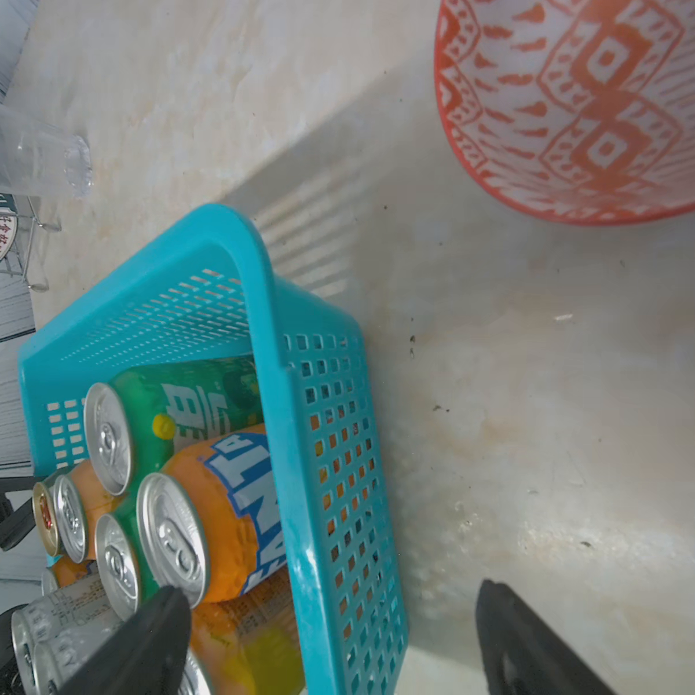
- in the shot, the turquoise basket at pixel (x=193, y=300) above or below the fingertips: above
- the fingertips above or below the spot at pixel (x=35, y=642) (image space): above
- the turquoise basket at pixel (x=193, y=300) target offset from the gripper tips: left: 7.5 cm, up: 2.7 cm and forward: 13.1 cm
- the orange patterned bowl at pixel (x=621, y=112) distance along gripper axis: 9.6 cm
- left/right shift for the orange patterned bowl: right: 9.8 cm
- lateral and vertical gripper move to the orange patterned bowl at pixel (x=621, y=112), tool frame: right: 9.8 cm and up: 10.2 cm
